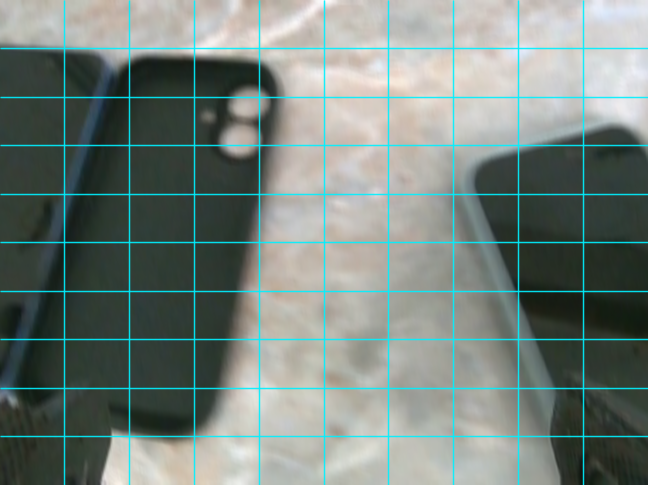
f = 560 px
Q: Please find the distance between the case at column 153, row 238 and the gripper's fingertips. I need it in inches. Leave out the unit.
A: 5.5
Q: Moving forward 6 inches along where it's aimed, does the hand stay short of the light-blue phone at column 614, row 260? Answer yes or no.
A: no
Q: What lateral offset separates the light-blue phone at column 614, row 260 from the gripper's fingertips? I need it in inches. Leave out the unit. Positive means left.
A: -3.9
